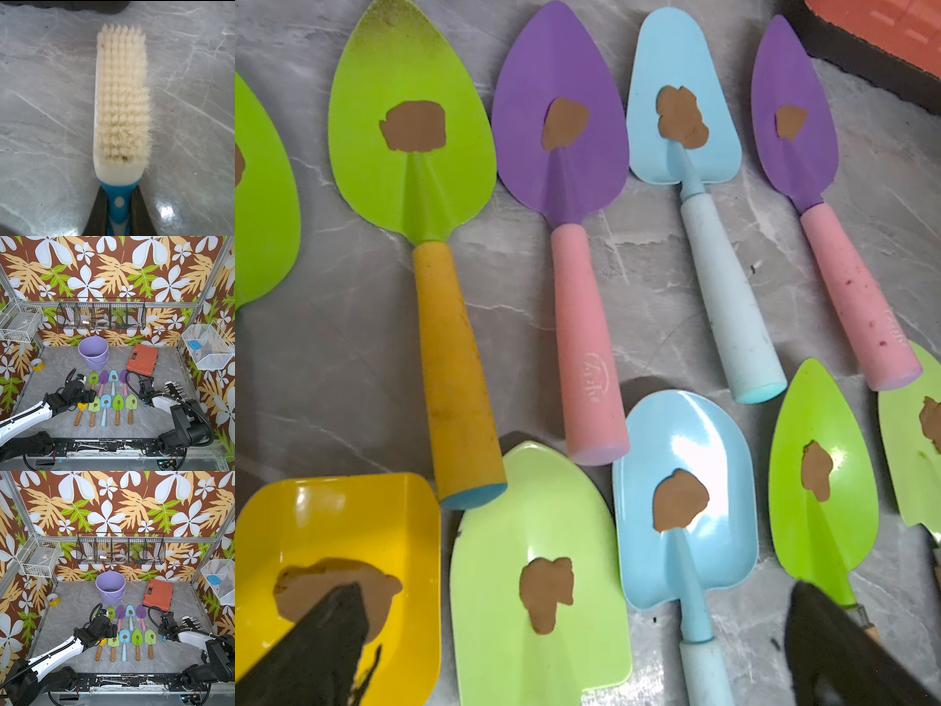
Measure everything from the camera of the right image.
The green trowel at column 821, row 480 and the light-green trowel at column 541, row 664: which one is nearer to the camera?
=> the light-green trowel
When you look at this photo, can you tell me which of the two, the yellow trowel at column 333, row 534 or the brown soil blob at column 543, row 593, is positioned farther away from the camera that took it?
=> the brown soil blob
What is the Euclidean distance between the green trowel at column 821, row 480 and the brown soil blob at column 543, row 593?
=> about 152 mm
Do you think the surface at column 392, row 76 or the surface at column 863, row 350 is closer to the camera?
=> the surface at column 392, row 76
